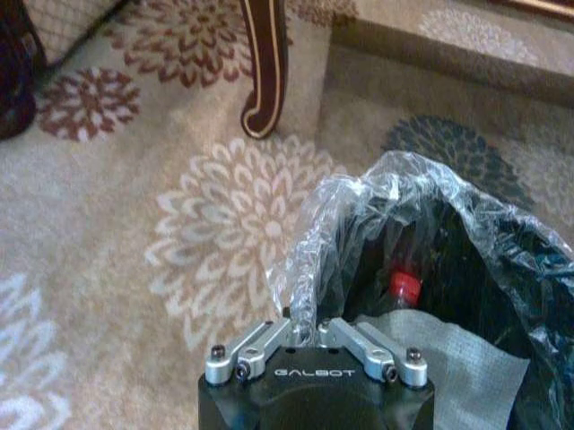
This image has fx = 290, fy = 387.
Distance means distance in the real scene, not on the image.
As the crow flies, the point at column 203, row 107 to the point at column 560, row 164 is 37.8 inches.
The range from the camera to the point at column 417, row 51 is 39.4 inches.
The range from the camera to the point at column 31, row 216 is 20.4 inches.
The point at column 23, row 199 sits 21.0 inches from the camera.
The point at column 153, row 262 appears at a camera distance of 19.9 inches.
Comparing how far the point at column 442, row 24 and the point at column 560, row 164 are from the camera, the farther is the point at column 442, row 24.
